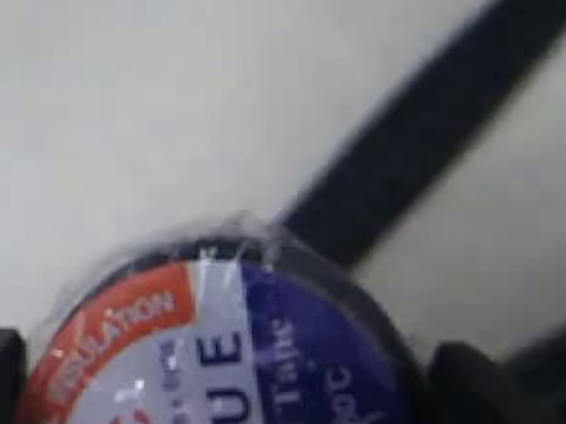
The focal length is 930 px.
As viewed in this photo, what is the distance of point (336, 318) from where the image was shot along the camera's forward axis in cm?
11.1

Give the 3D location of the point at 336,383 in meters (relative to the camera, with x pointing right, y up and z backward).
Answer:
(0.006, -0.020, -0.110)

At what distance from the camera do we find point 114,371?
109mm

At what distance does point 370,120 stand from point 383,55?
0.017 metres

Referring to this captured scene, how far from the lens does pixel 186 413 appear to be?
0.308 feet

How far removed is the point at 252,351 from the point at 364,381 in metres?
0.013

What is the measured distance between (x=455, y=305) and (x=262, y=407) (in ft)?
0.468

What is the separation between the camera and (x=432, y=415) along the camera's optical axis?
0.386 ft

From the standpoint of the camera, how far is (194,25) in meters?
0.227

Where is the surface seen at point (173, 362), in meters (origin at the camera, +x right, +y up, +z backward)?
(-0.013, -0.017, -0.108)

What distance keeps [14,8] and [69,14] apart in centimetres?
1.3

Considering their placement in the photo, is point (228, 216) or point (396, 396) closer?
point (396, 396)

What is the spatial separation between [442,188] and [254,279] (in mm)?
132

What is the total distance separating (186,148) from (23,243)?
4.5cm

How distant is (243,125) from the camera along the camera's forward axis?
22.7 centimetres

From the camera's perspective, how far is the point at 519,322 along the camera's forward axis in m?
0.234

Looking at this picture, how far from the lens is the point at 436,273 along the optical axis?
9.12 inches

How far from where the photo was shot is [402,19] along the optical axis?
0.778 feet

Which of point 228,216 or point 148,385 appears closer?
point 148,385

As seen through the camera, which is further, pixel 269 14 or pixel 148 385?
pixel 269 14

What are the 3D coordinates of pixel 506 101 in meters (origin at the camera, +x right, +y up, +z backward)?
(0.054, 0.027, -0.231)
